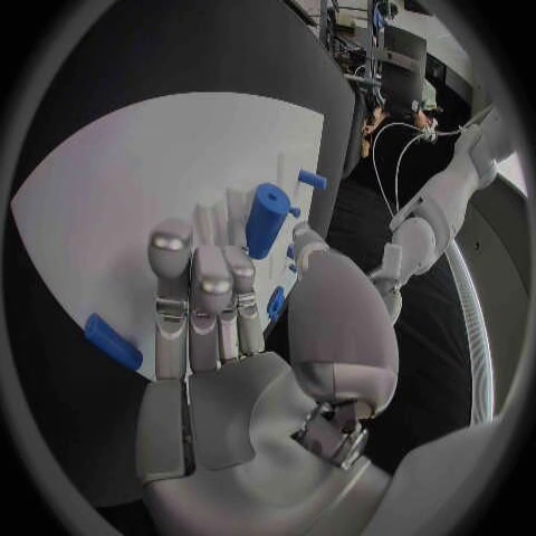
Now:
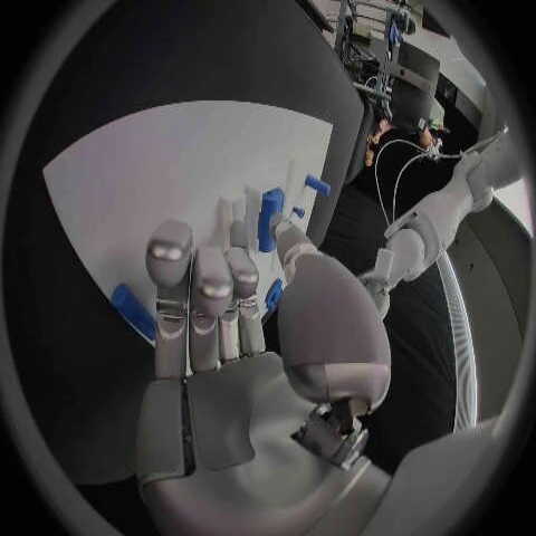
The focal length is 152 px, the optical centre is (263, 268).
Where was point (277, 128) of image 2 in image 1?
[259, 120]
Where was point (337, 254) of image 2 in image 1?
[341, 250]
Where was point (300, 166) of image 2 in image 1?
[292, 161]
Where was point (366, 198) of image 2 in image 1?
[366, 190]
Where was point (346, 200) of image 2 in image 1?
[346, 195]
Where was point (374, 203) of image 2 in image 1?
[375, 195]
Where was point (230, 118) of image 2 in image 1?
[200, 114]
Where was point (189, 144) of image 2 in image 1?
[152, 150]
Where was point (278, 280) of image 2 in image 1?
[279, 289]
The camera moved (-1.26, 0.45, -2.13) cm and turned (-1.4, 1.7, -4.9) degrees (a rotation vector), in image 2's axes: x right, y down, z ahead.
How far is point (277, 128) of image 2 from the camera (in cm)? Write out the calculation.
Same point in image 1: (259, 120)
Lens distortion: too large to triangulate
Depth: about 14.0 cm
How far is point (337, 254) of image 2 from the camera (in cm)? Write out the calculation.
Same point in image 1: (341, 250)
Lens distortion: too large to triangulate
Depth: about 138.4 cm
